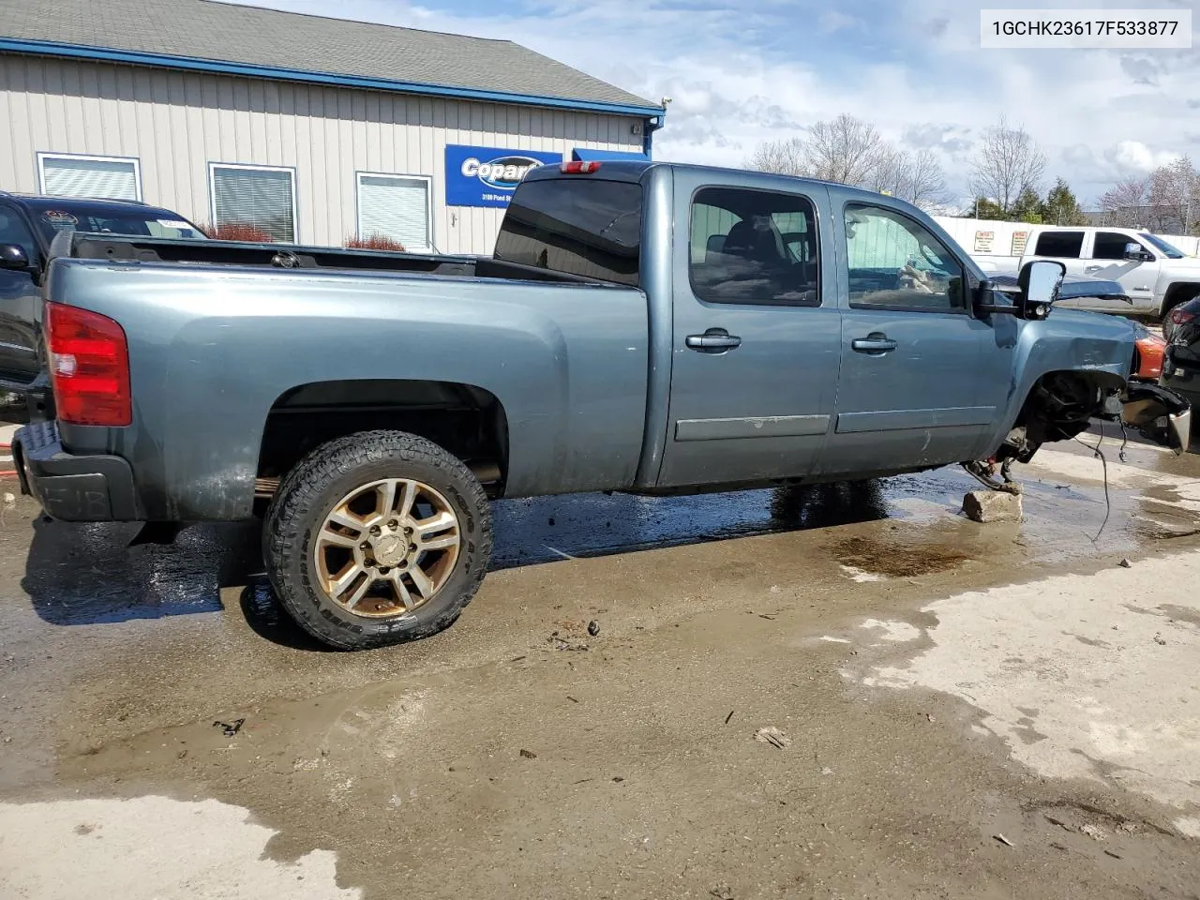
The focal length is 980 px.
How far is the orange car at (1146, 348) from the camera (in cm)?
613.5
